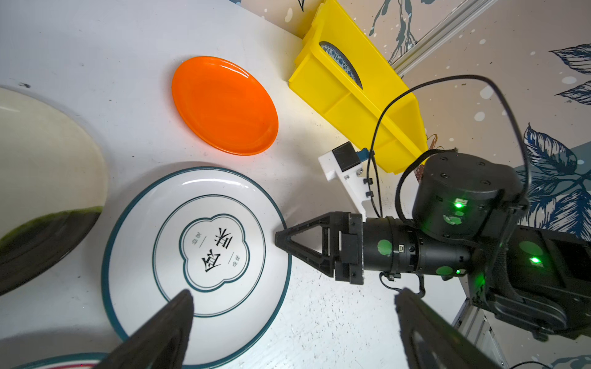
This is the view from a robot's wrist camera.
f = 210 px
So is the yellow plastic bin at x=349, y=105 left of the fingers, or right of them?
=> right
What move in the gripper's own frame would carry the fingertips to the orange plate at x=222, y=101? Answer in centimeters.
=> left 10.4 / up 4.7 / forward 25.7
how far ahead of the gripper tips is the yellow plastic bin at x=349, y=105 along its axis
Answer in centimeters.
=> 36.6
